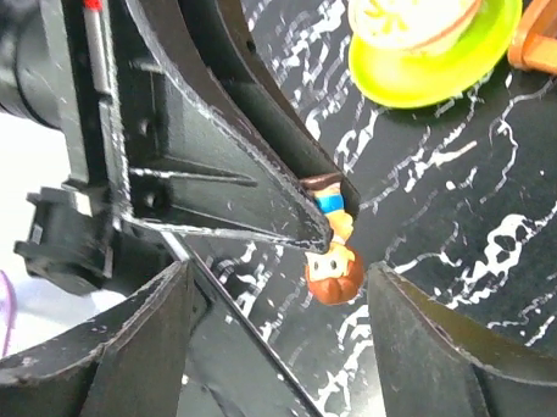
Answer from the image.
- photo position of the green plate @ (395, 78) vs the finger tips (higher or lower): Higher
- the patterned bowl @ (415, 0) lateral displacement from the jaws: 12.0 cm right
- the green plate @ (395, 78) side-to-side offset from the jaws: 10.2 cm right
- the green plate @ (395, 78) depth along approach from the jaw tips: 28.4 cm
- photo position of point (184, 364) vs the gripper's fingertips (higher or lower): Lower
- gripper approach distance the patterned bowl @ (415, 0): 33.8 cm
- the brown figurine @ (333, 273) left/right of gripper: Right
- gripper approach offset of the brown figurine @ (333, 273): 1.6 cm
